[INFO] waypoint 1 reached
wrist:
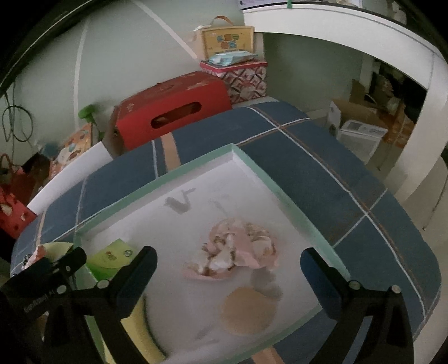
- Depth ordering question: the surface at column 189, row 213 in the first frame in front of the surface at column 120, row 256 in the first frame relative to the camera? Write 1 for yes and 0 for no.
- 0
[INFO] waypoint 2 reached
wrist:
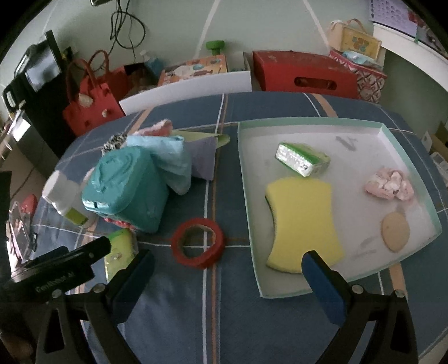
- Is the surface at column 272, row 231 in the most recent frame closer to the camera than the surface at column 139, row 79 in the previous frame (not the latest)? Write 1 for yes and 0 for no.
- 1
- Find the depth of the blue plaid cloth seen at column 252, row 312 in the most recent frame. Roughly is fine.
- Approx. 5 in.
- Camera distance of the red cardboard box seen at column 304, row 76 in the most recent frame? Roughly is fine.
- Approx. 17 in.
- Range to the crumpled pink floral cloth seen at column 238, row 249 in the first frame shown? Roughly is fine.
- Approx. 6 in.
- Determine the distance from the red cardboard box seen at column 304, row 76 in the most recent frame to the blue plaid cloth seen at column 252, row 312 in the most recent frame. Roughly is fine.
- Approx. 23 in.
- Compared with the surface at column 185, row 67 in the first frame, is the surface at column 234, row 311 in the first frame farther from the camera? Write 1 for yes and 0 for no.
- 0
